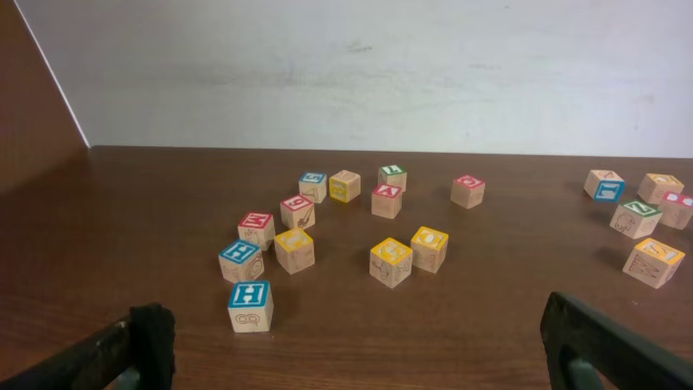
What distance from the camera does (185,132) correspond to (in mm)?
647

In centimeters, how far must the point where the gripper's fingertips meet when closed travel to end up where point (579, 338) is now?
5.4

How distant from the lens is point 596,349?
0.224 feet

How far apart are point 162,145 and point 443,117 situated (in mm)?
519

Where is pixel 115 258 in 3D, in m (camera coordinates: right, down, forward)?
(-0.255, 0.069, 0.382)

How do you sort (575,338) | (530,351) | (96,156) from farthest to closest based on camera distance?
(96,156), (530,351), (575,338)

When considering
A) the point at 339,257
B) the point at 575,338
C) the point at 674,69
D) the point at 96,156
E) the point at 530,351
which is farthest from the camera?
the point at 96,156

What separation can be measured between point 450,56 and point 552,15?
149mm

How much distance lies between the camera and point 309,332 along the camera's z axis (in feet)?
0.96

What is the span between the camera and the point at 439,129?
60.3cm

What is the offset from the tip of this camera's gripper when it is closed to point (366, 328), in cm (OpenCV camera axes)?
(1.7, 7.8, 20.0)

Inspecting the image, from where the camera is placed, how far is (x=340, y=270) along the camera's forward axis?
356 millimetres

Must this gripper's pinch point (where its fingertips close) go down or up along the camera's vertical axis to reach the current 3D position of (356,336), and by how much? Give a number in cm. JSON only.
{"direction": "down", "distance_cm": 8.2}

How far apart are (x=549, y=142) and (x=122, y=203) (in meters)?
0.67

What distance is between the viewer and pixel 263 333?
293 millimetres

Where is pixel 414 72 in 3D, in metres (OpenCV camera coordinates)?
(0.105, -0.197, 0.559)

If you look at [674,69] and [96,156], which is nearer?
[674,69]

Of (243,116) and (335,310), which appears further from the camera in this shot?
(243,116)

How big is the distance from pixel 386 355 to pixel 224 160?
0.44 metres

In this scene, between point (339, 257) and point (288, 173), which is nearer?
point (339, 257)

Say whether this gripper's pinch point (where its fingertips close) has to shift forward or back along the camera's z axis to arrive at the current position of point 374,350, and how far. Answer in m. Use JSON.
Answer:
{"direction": "forward", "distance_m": 0.182}

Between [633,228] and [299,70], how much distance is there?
504 mm

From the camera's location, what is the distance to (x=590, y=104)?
558mm

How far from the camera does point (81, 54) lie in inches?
23.23

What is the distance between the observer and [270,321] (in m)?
0.30

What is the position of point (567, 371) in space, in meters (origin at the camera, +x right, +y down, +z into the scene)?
(0.051, 0.040, 0.080)

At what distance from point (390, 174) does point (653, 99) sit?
1.452 feet
